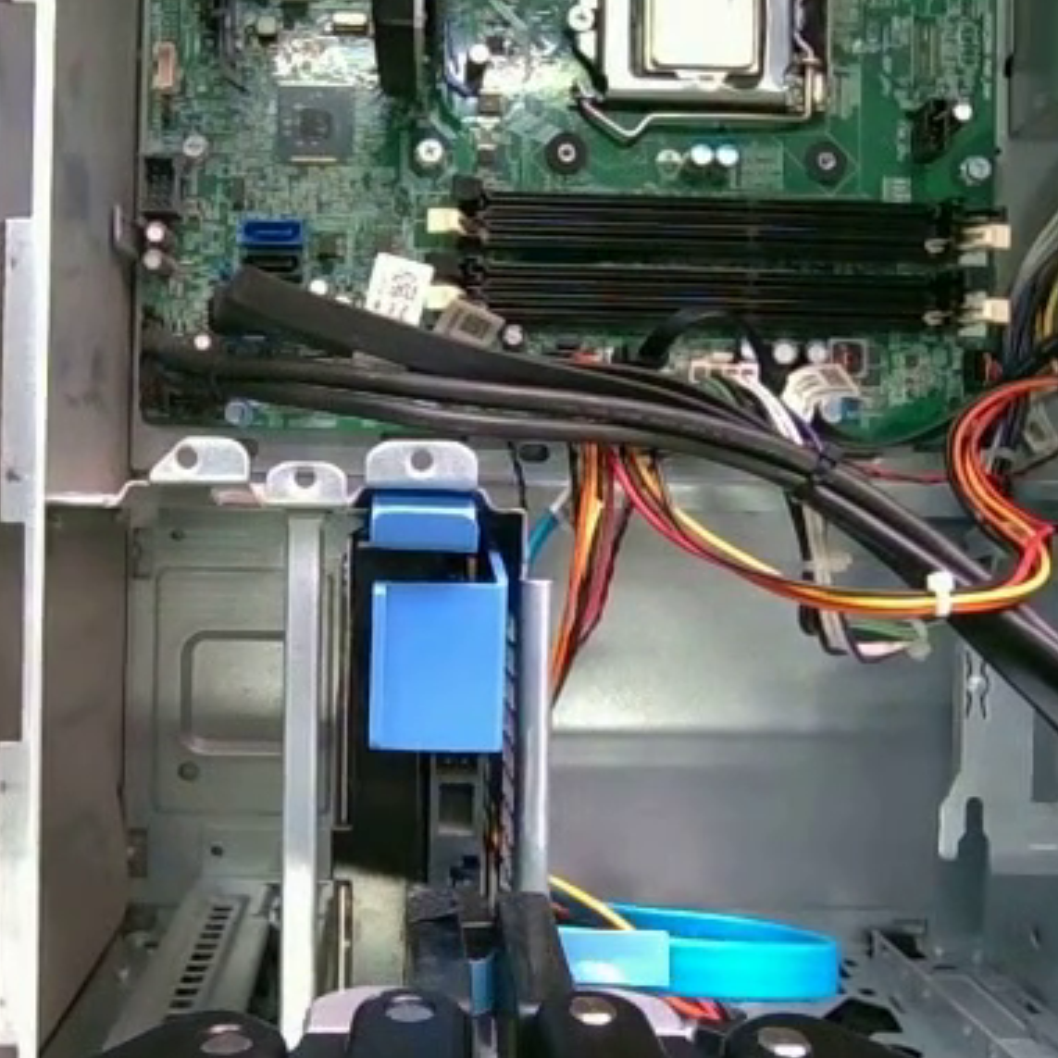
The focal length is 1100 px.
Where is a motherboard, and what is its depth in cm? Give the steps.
Pixel: (540, 84)
Endpoints: (145, 127), (995, 127)
Span in pixels = 995 - 145 = 850 px
Real span ≈ 24.5 cm
Distance from the camera = focal length × real span / span in pixels = 1100 × 24.5 / 850 = 31.7 cm
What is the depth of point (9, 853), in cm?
15.9
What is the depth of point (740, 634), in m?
0.329
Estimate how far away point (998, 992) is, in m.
0.296
